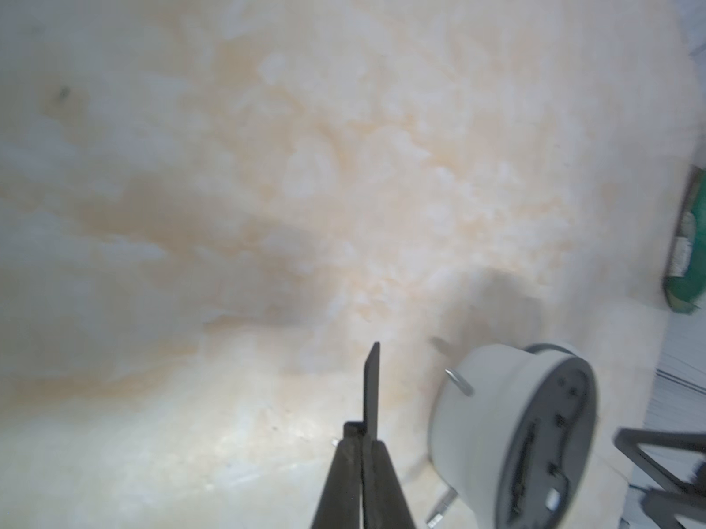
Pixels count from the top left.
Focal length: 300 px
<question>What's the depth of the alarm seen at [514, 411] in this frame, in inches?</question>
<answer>Roughly 6.0 in.</answer>
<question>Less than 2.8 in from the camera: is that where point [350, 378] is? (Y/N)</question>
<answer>N</answer>
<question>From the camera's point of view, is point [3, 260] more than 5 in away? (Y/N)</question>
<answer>N</answer>
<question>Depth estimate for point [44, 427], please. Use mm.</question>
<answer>About 83 mm from the camera.</answer>
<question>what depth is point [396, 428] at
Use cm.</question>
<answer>That's 16.8 cm.</answer>
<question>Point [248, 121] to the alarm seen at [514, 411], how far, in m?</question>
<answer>roughly 0.175 m</answer>
